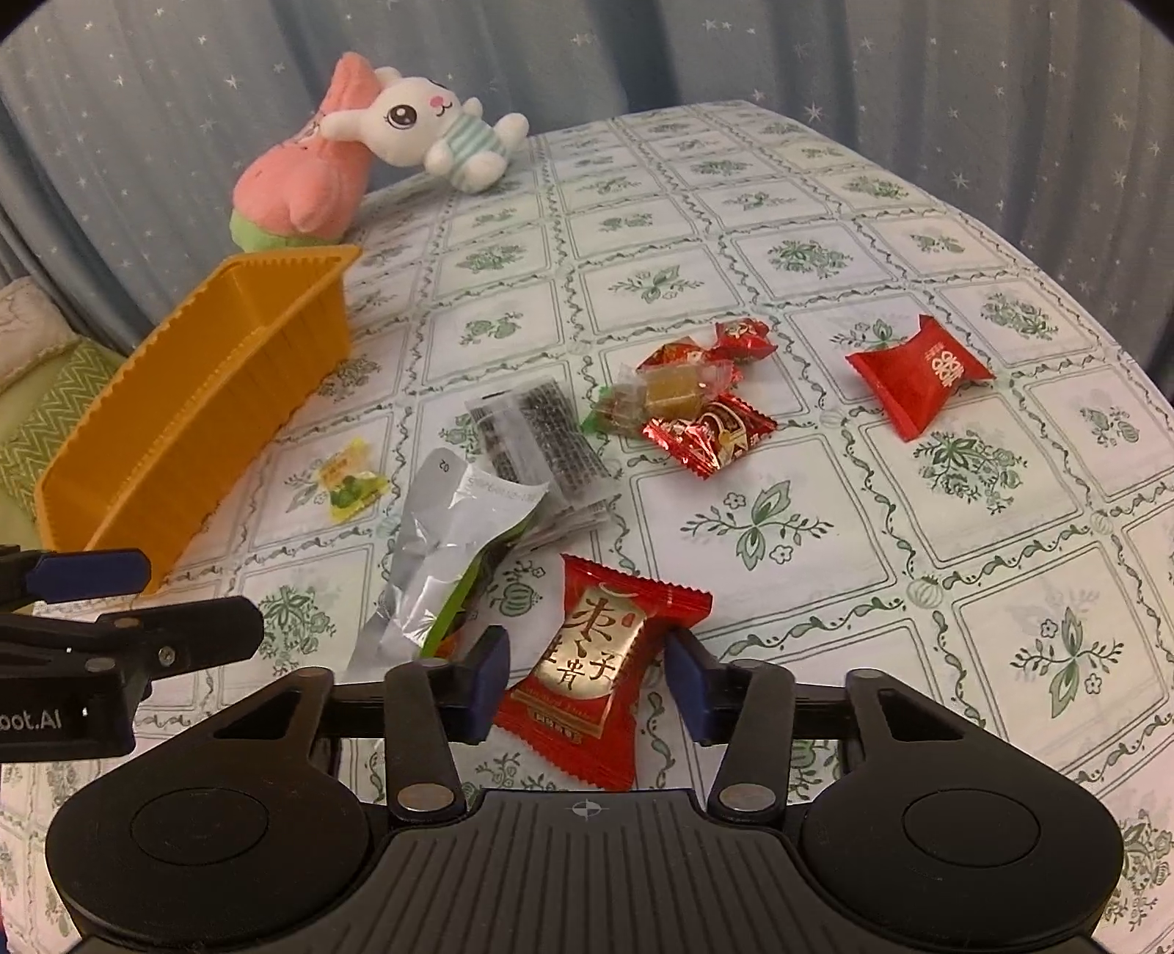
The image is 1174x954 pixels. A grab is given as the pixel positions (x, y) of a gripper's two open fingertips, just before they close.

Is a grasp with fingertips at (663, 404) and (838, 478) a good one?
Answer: No

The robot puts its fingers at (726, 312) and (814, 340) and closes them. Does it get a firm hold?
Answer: No

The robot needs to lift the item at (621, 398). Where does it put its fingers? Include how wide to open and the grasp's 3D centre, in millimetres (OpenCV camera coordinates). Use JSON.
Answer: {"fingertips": [[599, 388], [760, 455]], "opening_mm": 82, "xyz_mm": [38, -38, 227]}

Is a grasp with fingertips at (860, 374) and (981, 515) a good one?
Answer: No

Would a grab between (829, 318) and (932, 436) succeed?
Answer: No

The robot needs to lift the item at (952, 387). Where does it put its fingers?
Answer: [[880, 329], [976, 430]]

